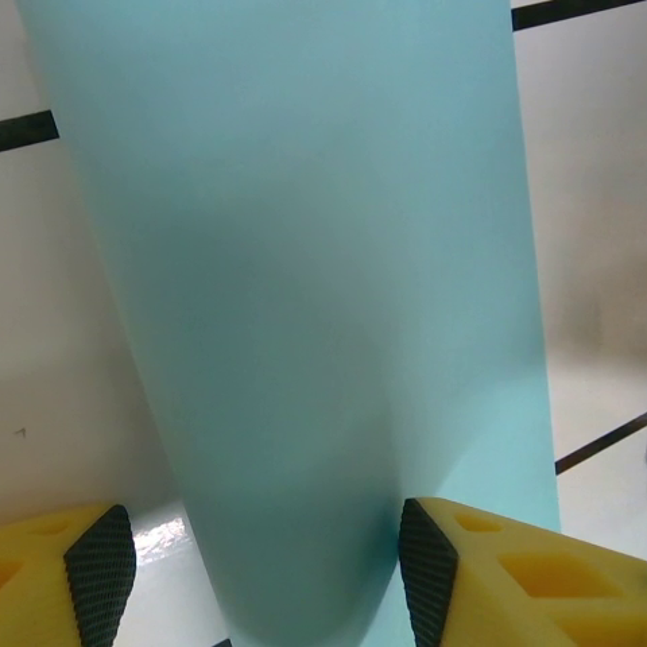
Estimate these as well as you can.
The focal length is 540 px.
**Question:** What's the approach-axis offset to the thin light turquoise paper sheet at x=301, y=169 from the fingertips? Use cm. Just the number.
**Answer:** 2.1

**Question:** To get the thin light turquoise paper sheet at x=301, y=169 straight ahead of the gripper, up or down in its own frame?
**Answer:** up

